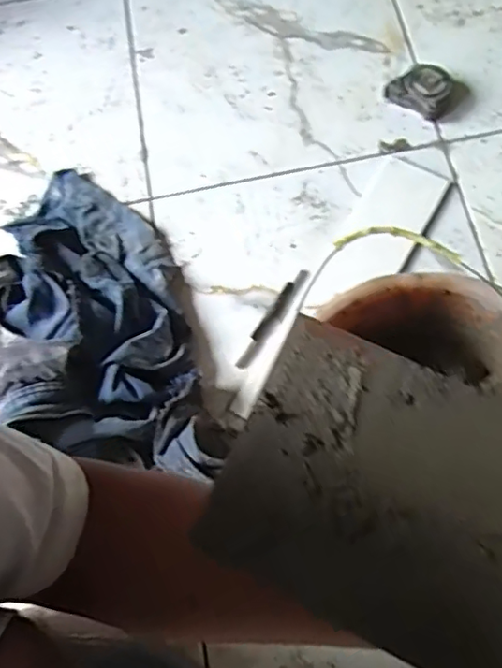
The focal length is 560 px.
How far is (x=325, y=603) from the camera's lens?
0.875 feet

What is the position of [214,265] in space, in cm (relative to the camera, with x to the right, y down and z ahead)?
(-3.8, -8.7, 72.9)

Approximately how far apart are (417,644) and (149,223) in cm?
61.5

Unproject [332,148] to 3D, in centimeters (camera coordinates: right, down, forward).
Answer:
(11.8, -25.6, 76.7)

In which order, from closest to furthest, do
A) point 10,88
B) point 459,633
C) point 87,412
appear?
point 459,633
point 87,412
point 10,88

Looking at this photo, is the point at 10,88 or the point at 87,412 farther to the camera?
the point at 10,88

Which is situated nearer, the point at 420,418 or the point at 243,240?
the point at 420,418

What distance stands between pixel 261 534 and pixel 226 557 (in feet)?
0.065

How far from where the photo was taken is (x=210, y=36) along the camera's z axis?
85.5cm

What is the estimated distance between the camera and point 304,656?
0.555 metres

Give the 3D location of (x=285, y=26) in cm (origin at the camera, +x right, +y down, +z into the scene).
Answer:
(6.0, -47.1, 86.4)

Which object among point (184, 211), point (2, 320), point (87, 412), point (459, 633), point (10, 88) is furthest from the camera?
point (10, 88)

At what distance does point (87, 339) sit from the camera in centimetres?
64.3

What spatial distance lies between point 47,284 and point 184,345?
0.571 feet

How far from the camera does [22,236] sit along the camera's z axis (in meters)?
0.747

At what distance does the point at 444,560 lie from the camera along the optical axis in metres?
0.259

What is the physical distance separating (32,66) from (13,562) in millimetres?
802

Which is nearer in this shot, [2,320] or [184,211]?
[2,320]

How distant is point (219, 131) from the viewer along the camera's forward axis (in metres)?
0.799

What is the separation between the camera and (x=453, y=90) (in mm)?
746

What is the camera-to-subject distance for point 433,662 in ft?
0.840

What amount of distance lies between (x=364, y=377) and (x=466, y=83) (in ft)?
2.184

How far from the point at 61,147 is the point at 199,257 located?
0.277 m
